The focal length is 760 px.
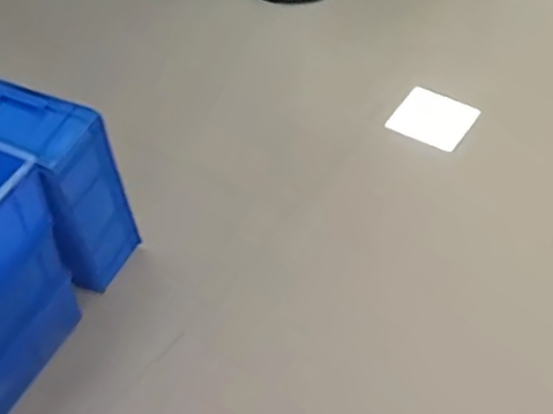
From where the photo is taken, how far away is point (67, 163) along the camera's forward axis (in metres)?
1.43

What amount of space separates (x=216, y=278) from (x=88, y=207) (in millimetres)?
614

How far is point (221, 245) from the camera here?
2085mm

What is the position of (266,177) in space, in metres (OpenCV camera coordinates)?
(-0.031, -0.082, 2.091)

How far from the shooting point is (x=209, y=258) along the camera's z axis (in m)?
2.08

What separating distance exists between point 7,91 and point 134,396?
748 mm

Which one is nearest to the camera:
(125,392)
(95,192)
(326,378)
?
(95,192)

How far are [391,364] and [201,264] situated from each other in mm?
590

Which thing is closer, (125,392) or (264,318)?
(125,392)

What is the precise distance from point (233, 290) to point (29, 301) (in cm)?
72.6

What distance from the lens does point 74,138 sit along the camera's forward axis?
1437mm

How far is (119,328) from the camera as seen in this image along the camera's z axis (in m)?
2.06

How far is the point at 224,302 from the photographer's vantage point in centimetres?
205.5

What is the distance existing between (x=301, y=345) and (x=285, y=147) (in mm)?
544

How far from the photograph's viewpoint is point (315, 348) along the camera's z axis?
2074 millimetres

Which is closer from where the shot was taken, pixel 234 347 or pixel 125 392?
pixel 125 392

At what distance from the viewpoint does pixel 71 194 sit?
4.777 feet

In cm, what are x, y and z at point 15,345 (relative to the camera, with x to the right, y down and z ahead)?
(-50.8, 27.0, 143.6)

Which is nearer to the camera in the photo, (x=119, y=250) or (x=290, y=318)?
(x=119, y=250)

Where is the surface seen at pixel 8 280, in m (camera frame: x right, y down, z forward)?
(-0.502, 0.139, 1.381)

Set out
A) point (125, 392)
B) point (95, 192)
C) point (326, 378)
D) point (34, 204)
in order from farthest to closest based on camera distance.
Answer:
point (326, 378), point (125, 392), point (95, 192), point (34, 204)

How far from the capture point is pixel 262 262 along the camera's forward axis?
2068 millimetres

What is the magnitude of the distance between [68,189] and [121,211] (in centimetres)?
23.7
